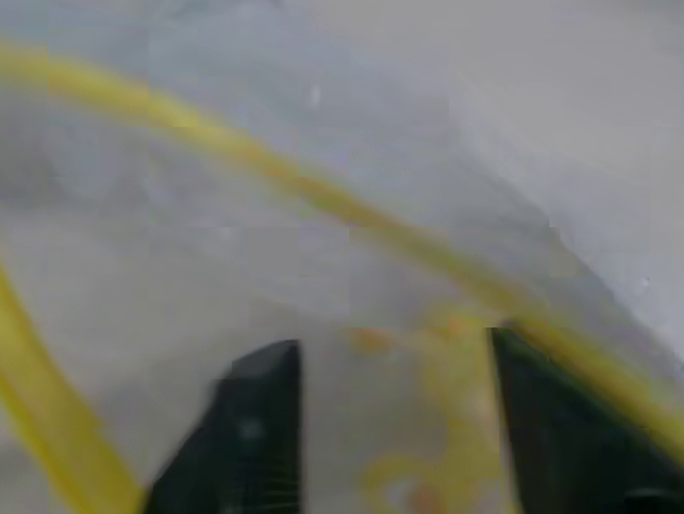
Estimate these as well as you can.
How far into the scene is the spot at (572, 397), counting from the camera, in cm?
7.8 centimetres.

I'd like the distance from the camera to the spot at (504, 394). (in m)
0.092 metres.

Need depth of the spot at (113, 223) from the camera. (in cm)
14.1 centimetres.

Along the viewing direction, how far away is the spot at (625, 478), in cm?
6.6 centimetres.

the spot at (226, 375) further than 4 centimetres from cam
Yep.

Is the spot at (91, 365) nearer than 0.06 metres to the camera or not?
Nope.

